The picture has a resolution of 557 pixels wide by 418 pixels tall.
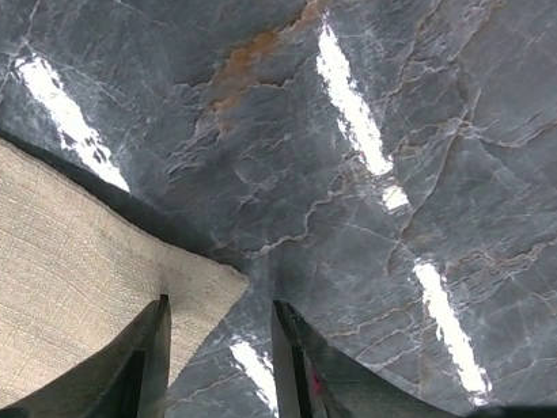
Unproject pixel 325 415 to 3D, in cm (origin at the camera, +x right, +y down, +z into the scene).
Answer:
(0.7, 3.0, 7.5)

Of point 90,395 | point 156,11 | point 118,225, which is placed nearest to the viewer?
point 90,395

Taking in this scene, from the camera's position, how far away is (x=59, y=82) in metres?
0.119

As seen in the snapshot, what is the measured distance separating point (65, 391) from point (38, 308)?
7.8 centimetres

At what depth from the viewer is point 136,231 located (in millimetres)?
140

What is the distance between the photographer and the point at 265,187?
137mm

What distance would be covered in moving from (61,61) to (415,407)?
100 mm

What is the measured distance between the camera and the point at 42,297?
0.486 feet

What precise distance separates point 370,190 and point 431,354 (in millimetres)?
65

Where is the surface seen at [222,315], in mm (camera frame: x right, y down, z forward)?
(-17, 32, 156)

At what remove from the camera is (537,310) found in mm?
166

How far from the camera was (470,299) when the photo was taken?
16.2 cm

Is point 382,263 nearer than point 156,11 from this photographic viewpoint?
No

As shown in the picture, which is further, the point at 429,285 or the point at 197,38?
the point at 429,285

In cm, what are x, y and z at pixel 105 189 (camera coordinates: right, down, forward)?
(-4.4, -0.5, 13.3)

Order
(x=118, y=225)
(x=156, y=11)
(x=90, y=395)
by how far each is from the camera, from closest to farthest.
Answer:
(x=90, y=395)
(x=156, y=11)
(x=118, y=225)

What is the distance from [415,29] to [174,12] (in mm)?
53

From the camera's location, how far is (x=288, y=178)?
0.448 feet

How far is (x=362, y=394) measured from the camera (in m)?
0.084

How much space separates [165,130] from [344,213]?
5.1cm

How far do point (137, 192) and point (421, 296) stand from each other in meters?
0.087

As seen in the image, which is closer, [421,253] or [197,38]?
[197,38]

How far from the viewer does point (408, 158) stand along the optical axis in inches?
5.39
